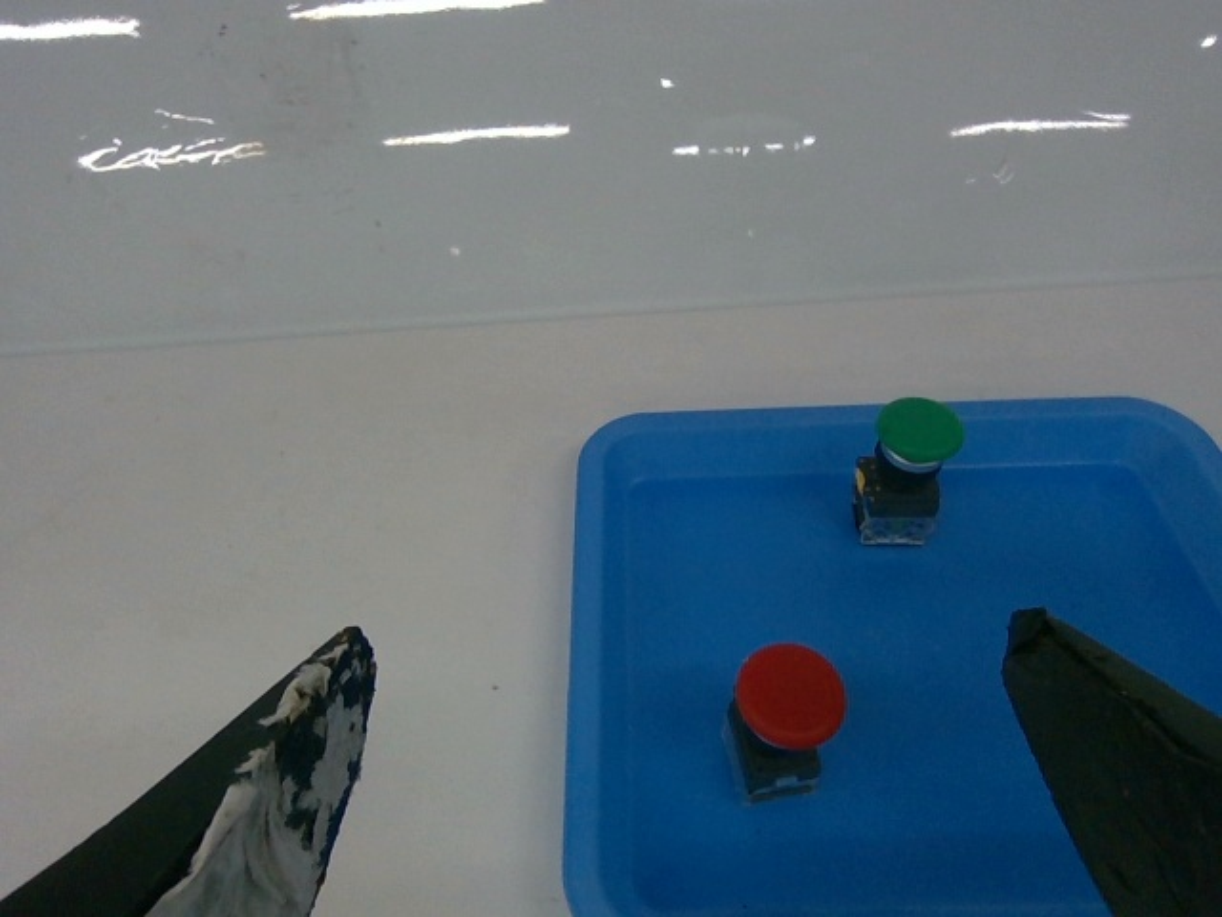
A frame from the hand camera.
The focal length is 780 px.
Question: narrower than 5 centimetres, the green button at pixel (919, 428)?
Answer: Yes

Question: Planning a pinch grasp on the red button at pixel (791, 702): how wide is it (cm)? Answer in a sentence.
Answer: For the red button at pixel (791, 702), the width is 3.7 centimetres.

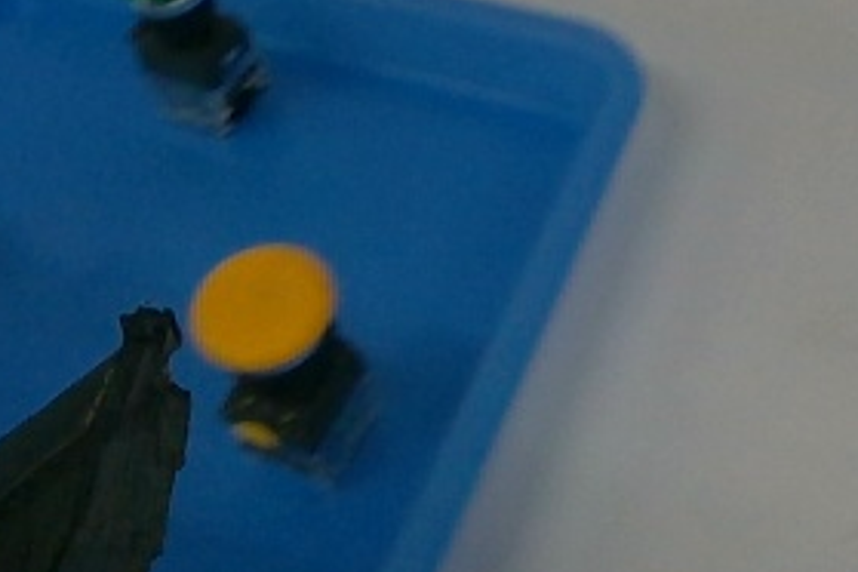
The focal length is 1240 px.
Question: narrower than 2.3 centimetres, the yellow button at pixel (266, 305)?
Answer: No

